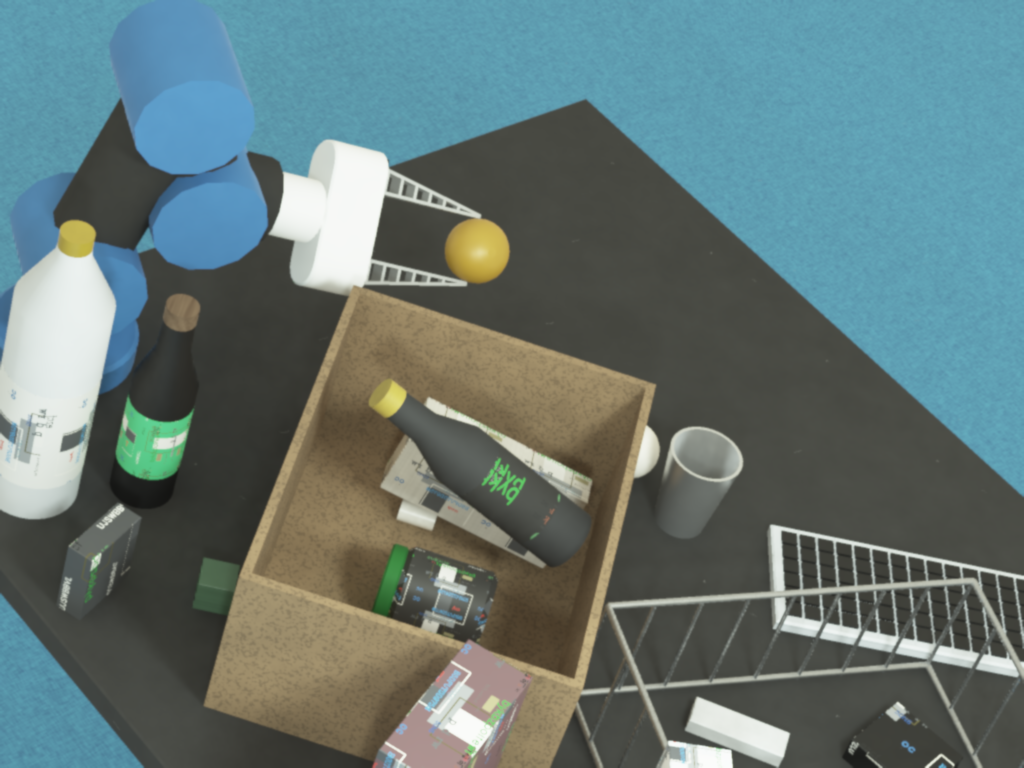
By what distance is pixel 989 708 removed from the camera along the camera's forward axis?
2574 millimetres

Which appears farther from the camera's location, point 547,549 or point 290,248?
point 290,248

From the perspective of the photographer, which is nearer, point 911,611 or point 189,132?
point 189,132

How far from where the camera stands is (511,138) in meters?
3.031

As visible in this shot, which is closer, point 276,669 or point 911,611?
point 276,669

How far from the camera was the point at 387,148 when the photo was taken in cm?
429.0

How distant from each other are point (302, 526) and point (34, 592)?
0.269 metres

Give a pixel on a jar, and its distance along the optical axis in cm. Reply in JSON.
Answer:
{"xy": [435, 593], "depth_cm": 240.1}

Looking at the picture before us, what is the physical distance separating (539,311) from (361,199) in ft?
1.058

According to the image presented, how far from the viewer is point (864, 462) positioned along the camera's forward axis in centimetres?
278.5

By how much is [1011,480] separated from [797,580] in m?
1.560

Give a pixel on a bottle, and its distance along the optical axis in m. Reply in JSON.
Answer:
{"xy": [52, 375], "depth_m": 2.317}

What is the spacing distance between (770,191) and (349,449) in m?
1.992

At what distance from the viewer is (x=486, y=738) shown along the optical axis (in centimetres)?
211.2

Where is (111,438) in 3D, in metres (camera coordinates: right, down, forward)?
(-0.379, 0.052, 2.537)

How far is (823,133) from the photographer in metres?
4.626

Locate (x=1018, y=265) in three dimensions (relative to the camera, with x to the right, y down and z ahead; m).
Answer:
(0.849, -0.199, 4.494)

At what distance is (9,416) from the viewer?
2365 millimetres

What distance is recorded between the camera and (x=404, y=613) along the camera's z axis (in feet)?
7.894
